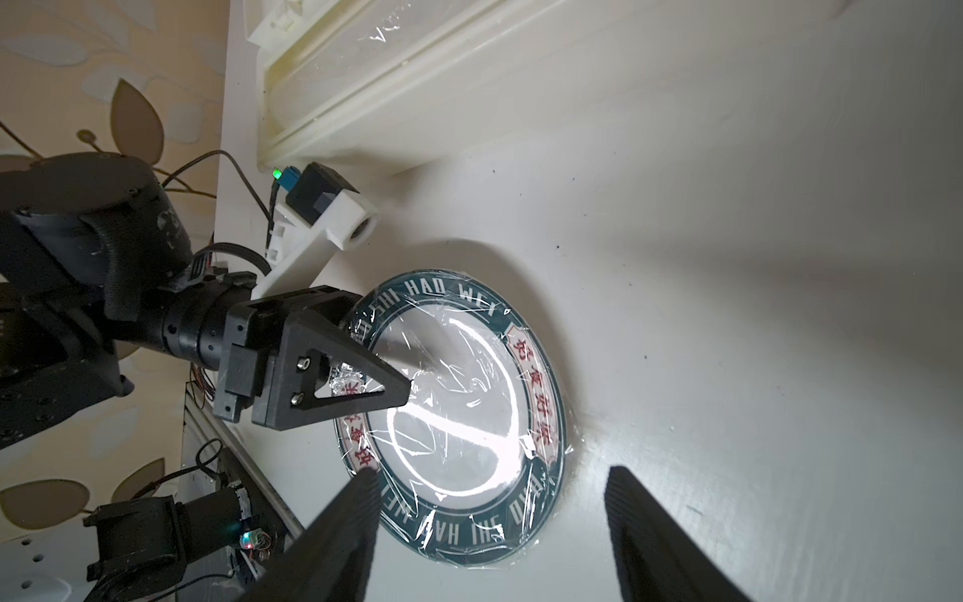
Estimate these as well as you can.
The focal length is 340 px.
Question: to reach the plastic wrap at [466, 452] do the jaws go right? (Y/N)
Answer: N

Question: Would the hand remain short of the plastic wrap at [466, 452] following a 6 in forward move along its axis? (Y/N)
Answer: N

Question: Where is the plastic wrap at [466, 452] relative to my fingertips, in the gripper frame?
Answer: left by 0.5 in / down by 4.0 in / forward by 3.9 in

